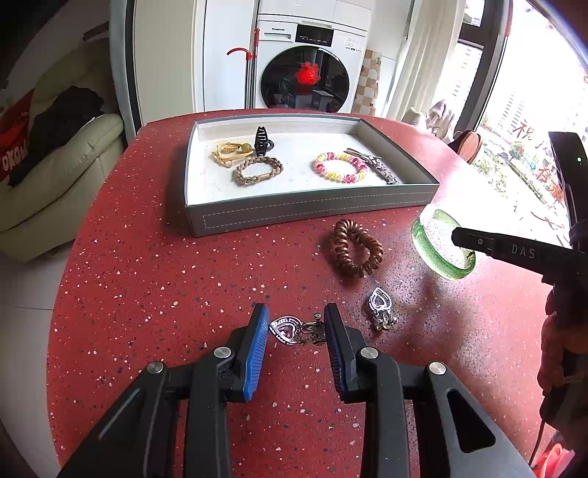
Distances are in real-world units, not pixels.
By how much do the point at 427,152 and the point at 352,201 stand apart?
0.344 meters

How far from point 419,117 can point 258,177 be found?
0.887m

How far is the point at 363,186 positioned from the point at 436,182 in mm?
127

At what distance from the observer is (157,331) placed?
0.133m

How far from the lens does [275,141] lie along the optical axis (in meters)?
0.310

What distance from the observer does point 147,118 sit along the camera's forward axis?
0.705m

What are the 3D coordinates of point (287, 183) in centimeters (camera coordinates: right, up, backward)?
(-1.0, 7.5, -24.3)

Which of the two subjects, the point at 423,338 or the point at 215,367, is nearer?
the point at 215,367

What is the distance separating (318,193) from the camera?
0.191m

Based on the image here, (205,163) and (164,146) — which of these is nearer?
(205,163)

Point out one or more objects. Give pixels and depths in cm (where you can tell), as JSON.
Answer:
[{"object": "cream sofa", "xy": [44, 183]}, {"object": "red speckled round table", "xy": [146, 276], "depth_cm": 15.8}, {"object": "grey rectangular tray", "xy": [312, 210], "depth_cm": 20.8}, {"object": "tan braided bracelet", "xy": [257, 170]}, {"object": "pink-and-yellow beaded bracelet", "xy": [341, 168]}, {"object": "washing machine", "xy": [307, 66], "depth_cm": 89.6}]

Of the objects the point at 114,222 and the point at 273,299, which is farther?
the point at 114,222

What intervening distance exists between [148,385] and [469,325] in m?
0.239

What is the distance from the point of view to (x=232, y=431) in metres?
0.101

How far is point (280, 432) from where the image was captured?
10.4 centimetres

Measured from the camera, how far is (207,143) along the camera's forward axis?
29.5 cm

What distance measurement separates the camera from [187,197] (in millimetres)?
168

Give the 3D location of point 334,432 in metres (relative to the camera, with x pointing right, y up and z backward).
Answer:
(0.024, -0.112, -0.107)
